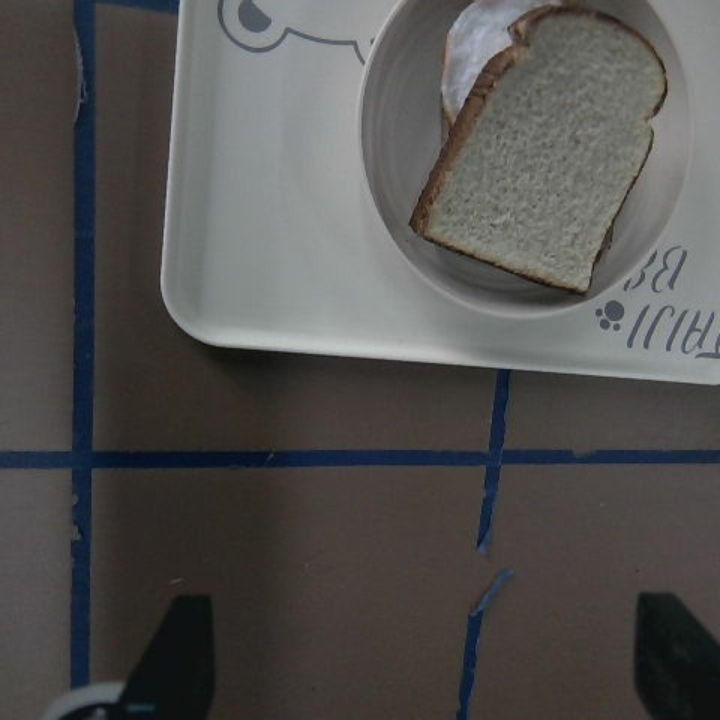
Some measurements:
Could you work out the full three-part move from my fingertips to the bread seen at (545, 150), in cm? 7.1 cm right / 13.7 cm up / 17.2 cm forward
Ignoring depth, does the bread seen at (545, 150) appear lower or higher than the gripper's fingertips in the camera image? higher
